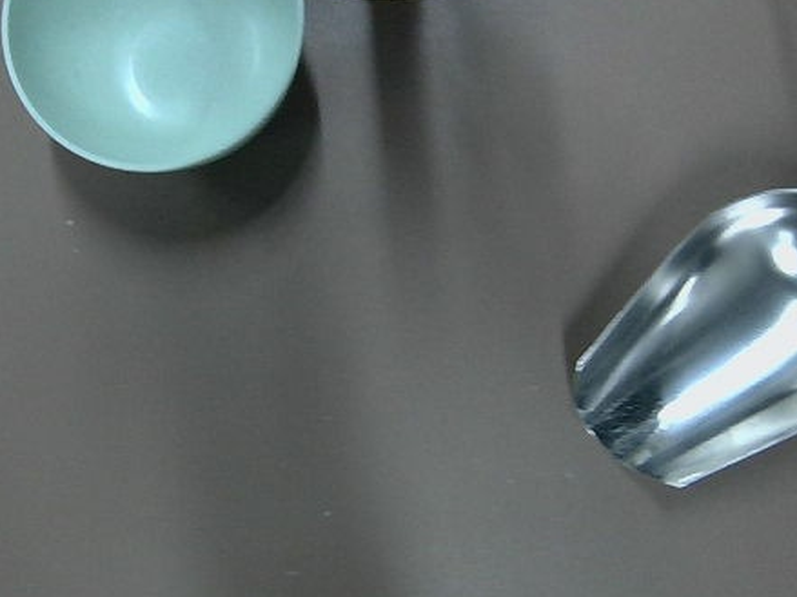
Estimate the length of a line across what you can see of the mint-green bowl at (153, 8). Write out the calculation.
Actual span ≈ 13.2 cm
Edge pixels: (2, 21), (302, 21)
Span in pixels = 302 - 2 = 300 px
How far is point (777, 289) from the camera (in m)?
0.363
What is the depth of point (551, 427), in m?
0.393
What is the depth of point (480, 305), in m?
0.400
